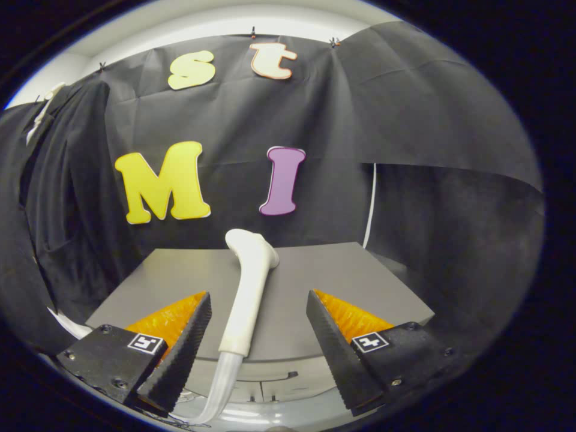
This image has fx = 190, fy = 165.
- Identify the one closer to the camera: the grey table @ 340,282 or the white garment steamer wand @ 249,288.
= white garment steamer wand
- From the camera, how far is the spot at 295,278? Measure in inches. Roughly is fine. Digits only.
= 13
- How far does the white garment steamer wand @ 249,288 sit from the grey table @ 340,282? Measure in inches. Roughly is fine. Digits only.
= 7
